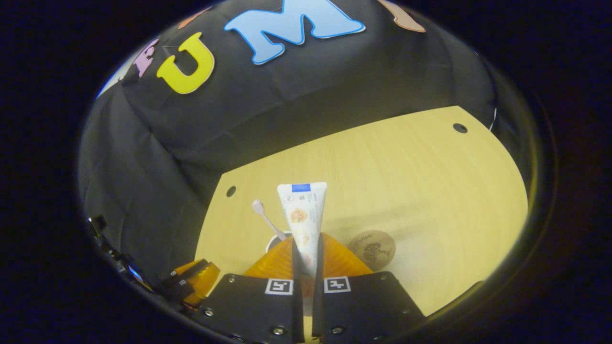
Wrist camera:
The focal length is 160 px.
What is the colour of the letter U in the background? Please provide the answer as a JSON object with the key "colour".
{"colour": "yellow"}

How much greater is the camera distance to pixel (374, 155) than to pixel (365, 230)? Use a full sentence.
Along the depth axis, pixel (374, 155) lies beyond pixel (365, 230) by 12.5 cm.

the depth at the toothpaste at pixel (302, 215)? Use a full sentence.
The depth of the toothpaste at pixel (302, 215) is 12.6 cm.

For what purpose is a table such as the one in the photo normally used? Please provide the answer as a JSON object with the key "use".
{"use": "providing a flat surface on which to place objects or work"}

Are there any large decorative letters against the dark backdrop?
Yes, large decorative letters are visible against the dark backdrop.

